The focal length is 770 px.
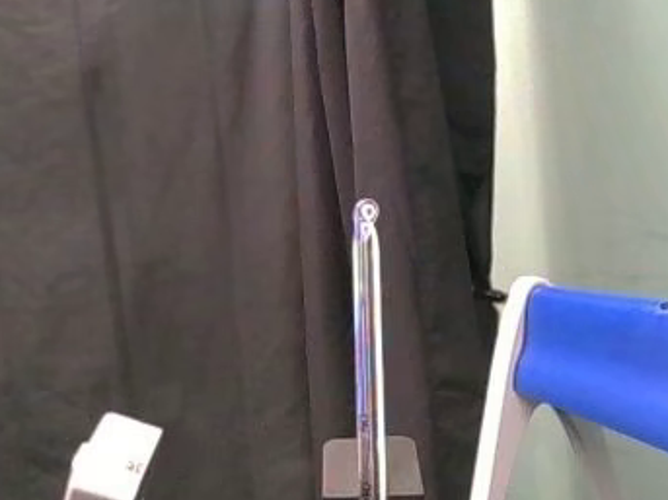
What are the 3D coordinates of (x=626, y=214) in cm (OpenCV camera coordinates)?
(39.3, -4.9, 103.5)

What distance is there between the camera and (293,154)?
44.28 inches

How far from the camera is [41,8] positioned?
1155 millimetres

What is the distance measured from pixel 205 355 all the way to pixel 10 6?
0.619 metres

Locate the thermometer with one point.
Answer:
[365, 329]

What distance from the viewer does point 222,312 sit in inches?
46.54

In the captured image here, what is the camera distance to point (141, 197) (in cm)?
117.4

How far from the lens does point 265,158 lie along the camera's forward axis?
3.770ft

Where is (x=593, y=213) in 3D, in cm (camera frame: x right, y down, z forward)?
(37.2, -5.5, 110.7)

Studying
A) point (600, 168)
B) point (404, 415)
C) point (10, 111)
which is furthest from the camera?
point (10, 111)

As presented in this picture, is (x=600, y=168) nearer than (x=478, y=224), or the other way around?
(x=600, y=168)

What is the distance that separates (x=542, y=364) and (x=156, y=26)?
2.940 ft

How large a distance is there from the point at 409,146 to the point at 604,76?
336 mm

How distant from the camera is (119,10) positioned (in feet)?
3.806

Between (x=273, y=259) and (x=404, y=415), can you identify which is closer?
(x=404, y=415)

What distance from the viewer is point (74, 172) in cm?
116.8

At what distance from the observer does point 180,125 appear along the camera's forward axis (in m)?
1.173

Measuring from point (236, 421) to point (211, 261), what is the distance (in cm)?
24.5
